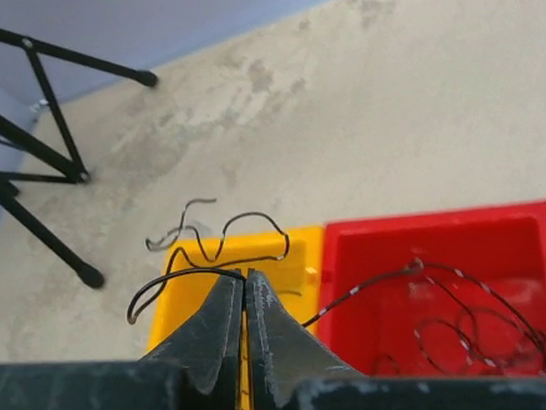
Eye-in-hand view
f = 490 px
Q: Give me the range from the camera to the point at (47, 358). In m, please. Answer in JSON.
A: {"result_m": 0.474}
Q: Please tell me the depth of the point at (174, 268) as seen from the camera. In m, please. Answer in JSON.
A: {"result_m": 0.337}
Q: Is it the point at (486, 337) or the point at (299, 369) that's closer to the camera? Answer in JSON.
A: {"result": "point at (299, 369)"}
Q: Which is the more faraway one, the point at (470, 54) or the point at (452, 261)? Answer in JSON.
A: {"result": "point at (470, 54)"}
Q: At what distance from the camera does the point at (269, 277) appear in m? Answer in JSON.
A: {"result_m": 0.349}
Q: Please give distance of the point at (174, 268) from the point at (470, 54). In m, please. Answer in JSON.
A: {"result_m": 0.282}
